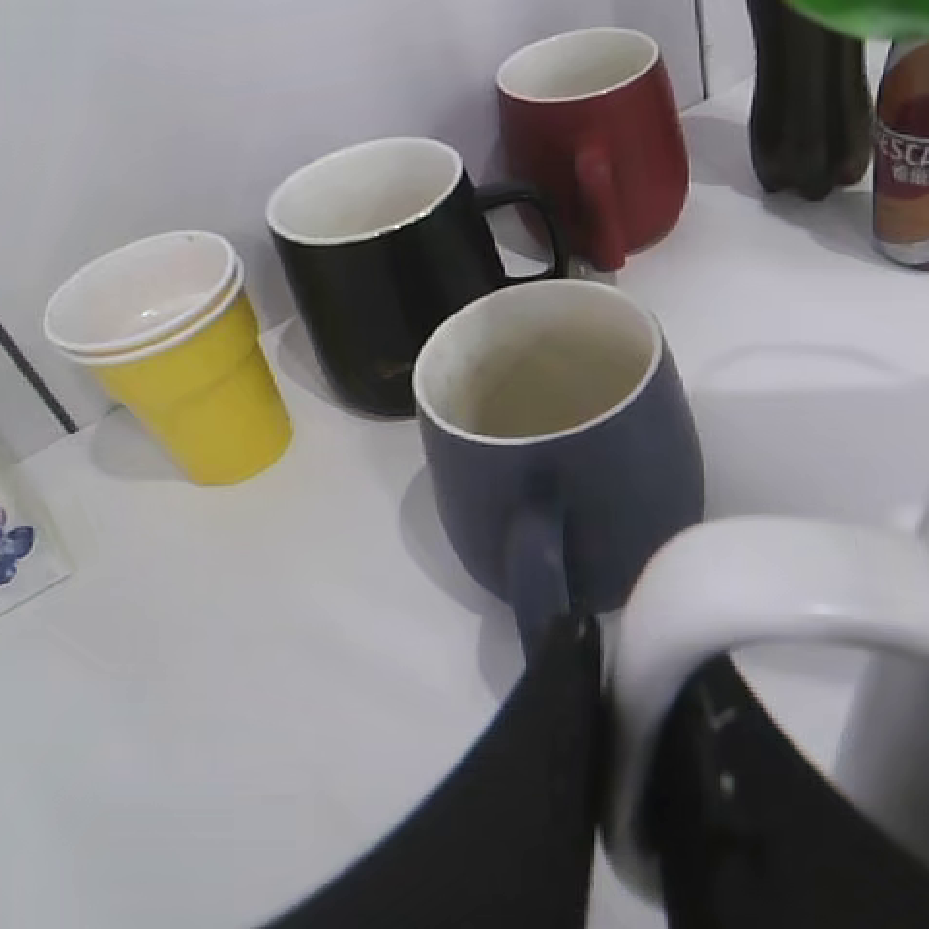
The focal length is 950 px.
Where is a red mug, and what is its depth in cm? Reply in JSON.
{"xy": [597, 136], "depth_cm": 42.9}
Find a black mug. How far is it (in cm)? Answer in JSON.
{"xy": [376, 262], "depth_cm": 36.3}
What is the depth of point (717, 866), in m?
0.07
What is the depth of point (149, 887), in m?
0.27
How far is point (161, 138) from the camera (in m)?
0.41
